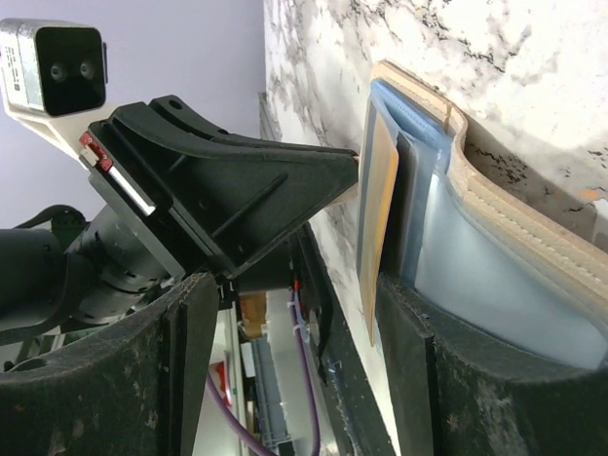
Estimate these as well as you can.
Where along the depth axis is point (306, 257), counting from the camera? 35.6 cm
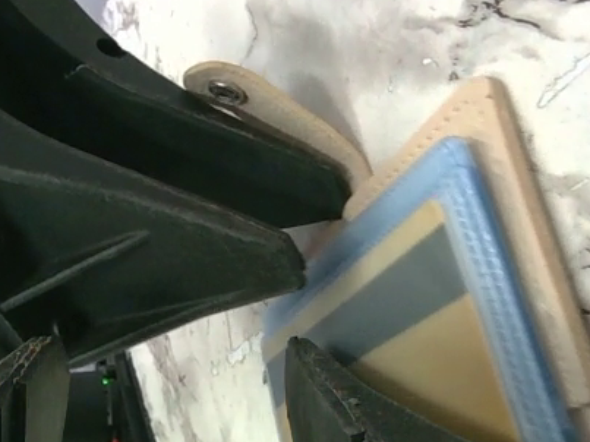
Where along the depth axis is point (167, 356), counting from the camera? 34.7 cm
